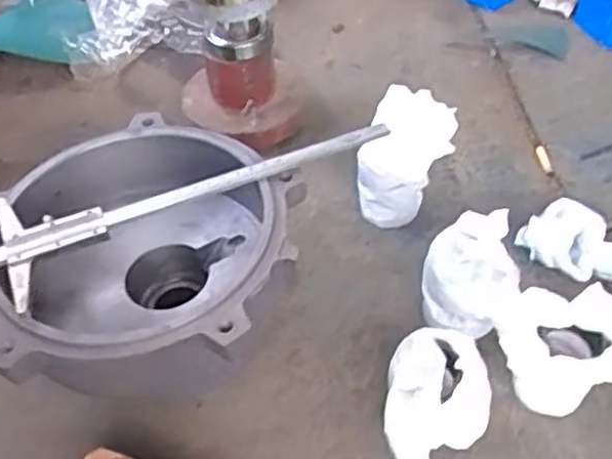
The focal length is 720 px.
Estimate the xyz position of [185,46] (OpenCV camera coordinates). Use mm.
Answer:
(-131, -199, 788)

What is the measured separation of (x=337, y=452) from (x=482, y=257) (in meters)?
0.162

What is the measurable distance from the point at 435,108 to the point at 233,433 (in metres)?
0.283

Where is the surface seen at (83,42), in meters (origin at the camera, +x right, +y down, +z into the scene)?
(-0.229, -0.193, 0.752)

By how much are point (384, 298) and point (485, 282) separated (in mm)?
100

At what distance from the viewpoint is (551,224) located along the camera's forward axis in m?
0.568

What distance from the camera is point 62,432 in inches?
19.50

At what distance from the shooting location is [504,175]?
64.6cm

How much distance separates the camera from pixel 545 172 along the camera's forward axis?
63.5 cm

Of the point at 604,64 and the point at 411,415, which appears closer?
the point at 411,415

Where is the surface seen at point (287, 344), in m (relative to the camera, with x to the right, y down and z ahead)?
(-0.014, 0.085, 0.532)

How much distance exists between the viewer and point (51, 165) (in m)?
0.522

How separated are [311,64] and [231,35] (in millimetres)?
193

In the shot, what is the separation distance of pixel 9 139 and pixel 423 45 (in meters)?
0.447

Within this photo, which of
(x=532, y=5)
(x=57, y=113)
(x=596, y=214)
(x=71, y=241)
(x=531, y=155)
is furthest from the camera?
(x=532, y=5)

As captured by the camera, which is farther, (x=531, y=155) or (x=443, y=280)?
(x=531, y=155)

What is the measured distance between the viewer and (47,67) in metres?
0.746

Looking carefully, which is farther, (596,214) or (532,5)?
(532,5)

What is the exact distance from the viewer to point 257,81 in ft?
2.181

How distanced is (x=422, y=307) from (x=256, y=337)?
0.125m

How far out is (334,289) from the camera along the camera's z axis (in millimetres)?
561

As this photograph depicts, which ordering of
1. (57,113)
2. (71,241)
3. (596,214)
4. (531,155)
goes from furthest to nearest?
(57,113) → (531,155) → (596,214) → (71,241)

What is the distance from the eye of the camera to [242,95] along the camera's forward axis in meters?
0.677
